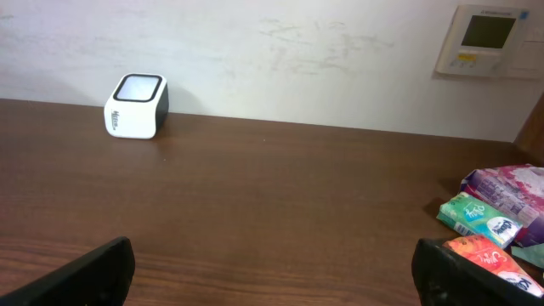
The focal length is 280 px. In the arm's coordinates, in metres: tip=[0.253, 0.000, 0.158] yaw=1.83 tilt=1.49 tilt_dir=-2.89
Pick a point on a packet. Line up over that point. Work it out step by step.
Packet: pixel (467, 215)
Going straight down, the gripper lands: below the image
Gap right in the image ~ 0.268 m
Gap up in the image ~ 0.207 m
Image right, in the arm's axes = (cos(yaw), sin(yaw)) = (cos(1.83), sin(1.83)) = (-0.256, 0.967)
Image up, in the arm's axes = (-sin(yaw), cos(yaw)) = (-0.967, -0.256)
Move = gap right * image right + gap up * image up = 0.268 * (-0.256, 0.967) + 0.207 * (-0.967, -0.256) = (-0.269, 0.206) m
New position = tip + move = (0.253, 0.000) + (-0.269, 0.206) = (-0.016, 0.206) m
Length of the move = sqrt((-0.269)**2 + 0.206**2) = 0.339 m
Already lined up (within 0.02 m)? 0.339 >= 0.02, so no
